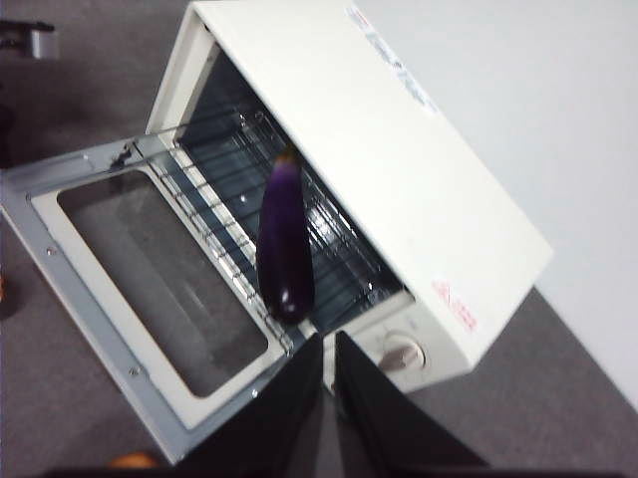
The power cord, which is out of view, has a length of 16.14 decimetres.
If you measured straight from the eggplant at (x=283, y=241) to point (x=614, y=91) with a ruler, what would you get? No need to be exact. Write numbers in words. twenty inches
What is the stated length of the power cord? 16.14 decimetres
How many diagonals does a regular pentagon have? A regular pentagon has five diagonals.
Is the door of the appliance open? Yes, the door of the appliance is open.
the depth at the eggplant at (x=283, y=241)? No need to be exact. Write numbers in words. sixteen inches
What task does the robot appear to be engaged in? The robot appears to be placing a vegetable into, or removing it from, a small oven.
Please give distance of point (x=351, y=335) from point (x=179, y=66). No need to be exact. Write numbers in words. eleven inches
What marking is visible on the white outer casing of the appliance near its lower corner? A red warning triangle with red text
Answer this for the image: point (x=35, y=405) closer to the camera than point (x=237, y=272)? yes
